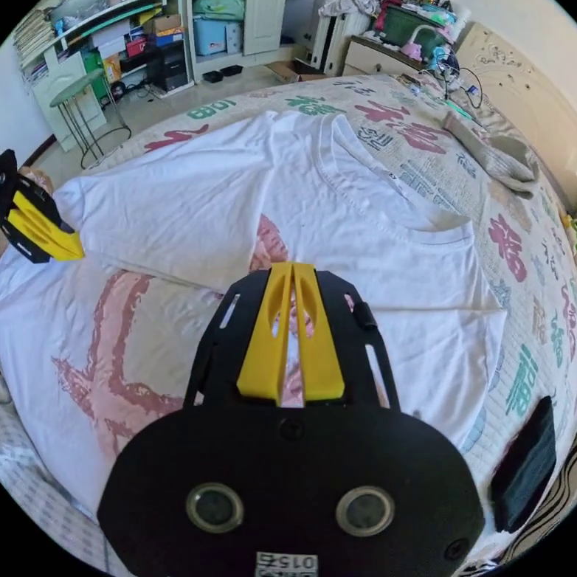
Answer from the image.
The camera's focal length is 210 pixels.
Relative to the camera, point [313, 247] sits at a depth of 16.8 cm.
The Euclidean distance from point [433, 387] to point [313, 247] measures 16.3 cm.
Point [159, 291] lies at roughly 14.5 cm from the camera.
Point [159, 291] and point [390, 414] sit about 16.4 cm from each other.
Point [341, 364] sits 6.7 cm from the camera.
Given point [429, 383] and point [390, 414], the farther one from the lens is point [429, 383].
Along the camera's viewing axis, point [204, 279] is 15.2 cm out.
The distance between the lens and point [433, 387] is 14.3 cm.
